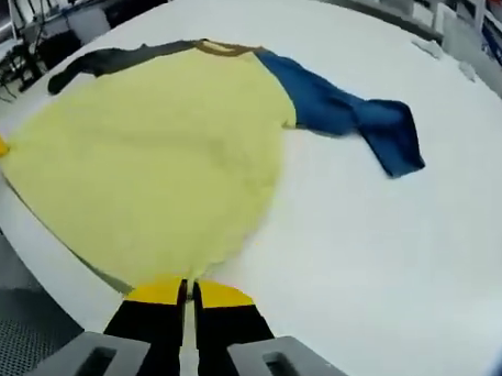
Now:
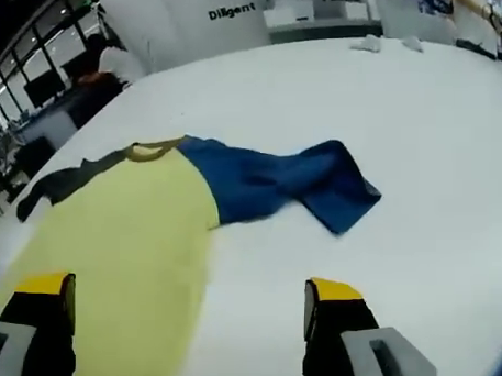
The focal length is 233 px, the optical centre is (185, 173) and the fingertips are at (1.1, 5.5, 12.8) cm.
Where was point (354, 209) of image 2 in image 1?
[405, 164]
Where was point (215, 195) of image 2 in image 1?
[294, 101]
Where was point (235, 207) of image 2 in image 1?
[311, 117]
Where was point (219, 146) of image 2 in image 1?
[296, 66]
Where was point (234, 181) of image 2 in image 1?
[312, 97]
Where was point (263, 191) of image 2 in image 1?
[337, 114]
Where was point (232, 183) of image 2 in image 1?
[310, 97]
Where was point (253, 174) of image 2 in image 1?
[331, 96]
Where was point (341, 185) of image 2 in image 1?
[400, 139]
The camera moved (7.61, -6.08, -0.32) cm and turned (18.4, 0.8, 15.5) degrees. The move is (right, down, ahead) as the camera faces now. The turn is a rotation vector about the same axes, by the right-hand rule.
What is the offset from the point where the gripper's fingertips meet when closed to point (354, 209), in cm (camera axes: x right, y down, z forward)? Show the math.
Same point in image 1: (405, 164)
Lens distortion: too large to triangulate
Estimated depth ≈ 19.4 cm
Right of the camera ≈ 17.7 cm
Down from the camera ≈ 3.8 cm
From the fingertips = (right, down, depth) − fingertips = (17.7, 3.8, 19.4) − (1.1, 5.5, 12.8) = (16.6, -1.7, 6.6) cm
Between the fingers? no
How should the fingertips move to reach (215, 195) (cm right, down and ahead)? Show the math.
Same point in image 1: (294, 101)
Lens distortion: too large to triangulate
Estimated depth ≈ 28.3 cm
Right of the camera = (x − centre x) × depth ÷ focal length = (215 − 185) × 28.3 ÷ 233 = 3.6 cm
Down from the camera = (y − centre y) × depth ÷ focal length = (195 − 173) × 28.3 ÷ 233 = 2.7 cm
From the fingertips = (right, down, depth) − fingertips = (3.6, 2.7, 28.3) − (1.1, 5.5, 12.8) = (2.5, -2.8, 15.5) cm
Between the fingers? no
